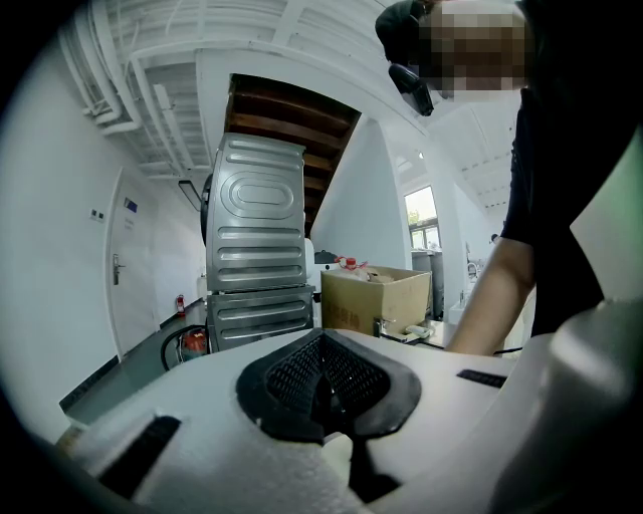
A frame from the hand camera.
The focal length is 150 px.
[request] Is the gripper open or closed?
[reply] It looks closed
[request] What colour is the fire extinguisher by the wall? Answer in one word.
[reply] Red
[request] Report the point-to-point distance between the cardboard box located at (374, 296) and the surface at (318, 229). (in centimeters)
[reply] 189.6 centimeters
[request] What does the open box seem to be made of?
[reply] Cardboard
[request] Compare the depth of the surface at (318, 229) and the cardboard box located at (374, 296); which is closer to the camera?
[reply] the cardboard box located at (374, 296)
